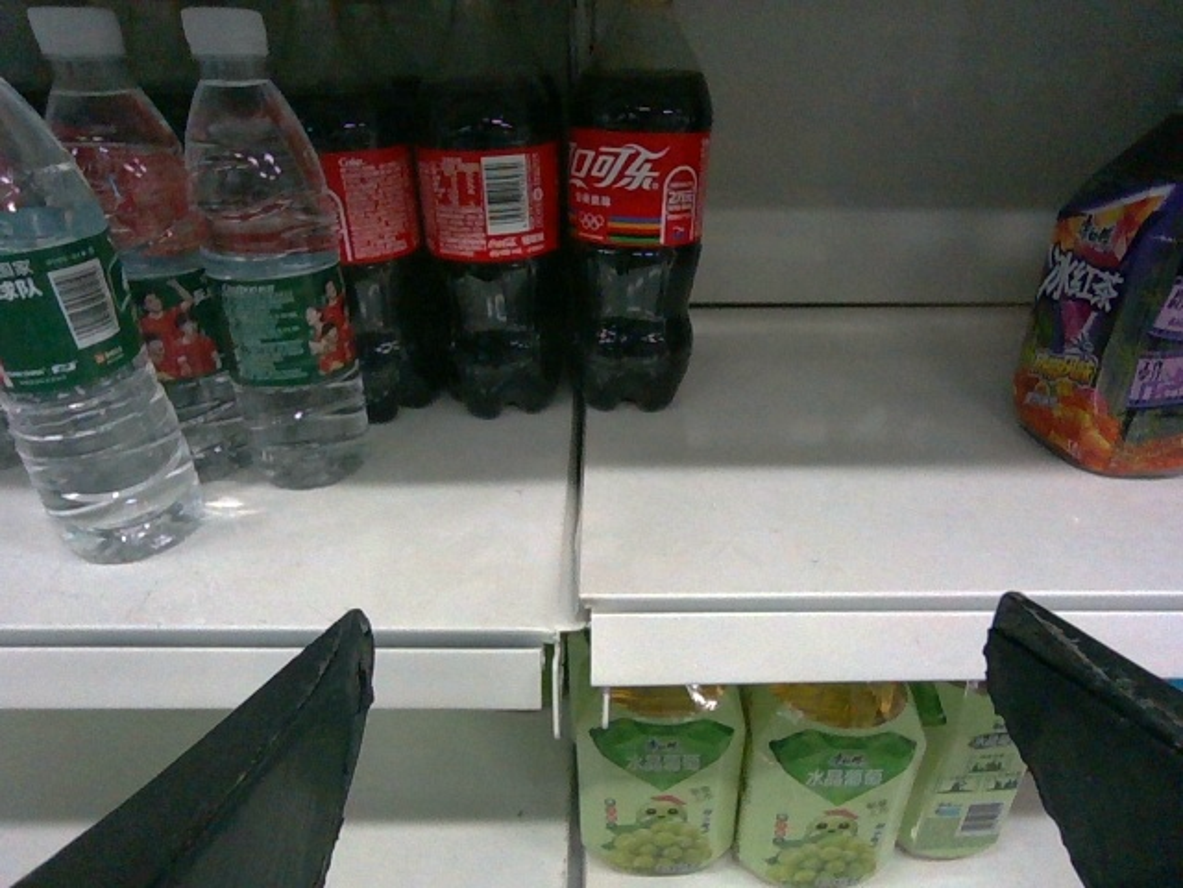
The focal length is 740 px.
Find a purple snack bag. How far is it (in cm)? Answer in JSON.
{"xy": [1109, 315], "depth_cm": 35.5}
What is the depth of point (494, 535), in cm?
35.0
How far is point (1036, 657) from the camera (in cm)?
8.9
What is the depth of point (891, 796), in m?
0.41
